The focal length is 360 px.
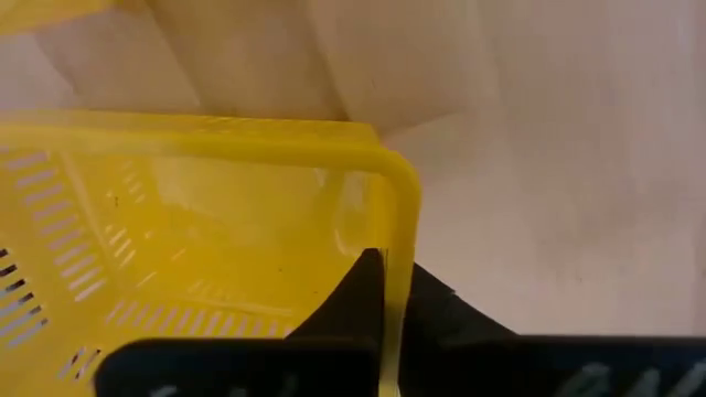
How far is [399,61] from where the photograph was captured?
0.366ft

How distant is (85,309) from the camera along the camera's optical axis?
5.94 inches

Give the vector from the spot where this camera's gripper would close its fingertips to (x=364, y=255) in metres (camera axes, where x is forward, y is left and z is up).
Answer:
(-0.010, 0.007, 0.003)

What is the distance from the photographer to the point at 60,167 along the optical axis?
0.14 m

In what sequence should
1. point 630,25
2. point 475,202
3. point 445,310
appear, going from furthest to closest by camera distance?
point 475,202
point 630,25
point 445,310

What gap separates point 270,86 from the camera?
120 millimetres

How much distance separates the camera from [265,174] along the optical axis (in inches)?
5.31

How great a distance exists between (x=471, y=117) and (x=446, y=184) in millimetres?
26

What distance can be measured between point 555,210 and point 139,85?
0.512 ft

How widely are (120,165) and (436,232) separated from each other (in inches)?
5.07

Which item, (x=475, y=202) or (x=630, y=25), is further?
(x=475, y=202)

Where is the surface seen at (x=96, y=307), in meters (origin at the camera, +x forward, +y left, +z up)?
(0.154, 0.111, -0.047)

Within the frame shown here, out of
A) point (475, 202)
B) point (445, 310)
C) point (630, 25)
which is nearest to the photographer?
point (445, 310)

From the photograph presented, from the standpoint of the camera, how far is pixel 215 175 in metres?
0.14

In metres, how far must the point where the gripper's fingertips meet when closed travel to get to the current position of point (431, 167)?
0.04

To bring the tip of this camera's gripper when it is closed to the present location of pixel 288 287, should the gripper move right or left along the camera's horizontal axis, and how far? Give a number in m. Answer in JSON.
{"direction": "left", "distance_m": 0.038}

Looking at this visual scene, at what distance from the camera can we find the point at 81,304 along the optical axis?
149 millimetres

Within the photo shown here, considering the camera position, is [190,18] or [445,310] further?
[190,18]

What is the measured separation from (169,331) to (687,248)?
20.6 cm

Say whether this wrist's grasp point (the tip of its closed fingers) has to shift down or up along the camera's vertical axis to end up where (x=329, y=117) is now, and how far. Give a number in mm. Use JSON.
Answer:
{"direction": "up", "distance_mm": 47}

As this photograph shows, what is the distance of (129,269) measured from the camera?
163 mm

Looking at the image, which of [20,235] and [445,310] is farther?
[20,235]

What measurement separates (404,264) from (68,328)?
15.0 cm

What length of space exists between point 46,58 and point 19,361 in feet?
0.36

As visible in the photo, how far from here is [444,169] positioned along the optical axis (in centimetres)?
12.7

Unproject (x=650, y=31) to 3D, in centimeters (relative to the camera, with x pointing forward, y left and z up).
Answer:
(9.8, -8.3, 4.7)

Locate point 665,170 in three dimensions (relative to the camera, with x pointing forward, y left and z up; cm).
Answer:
(11.7, -10.4, 1.0)
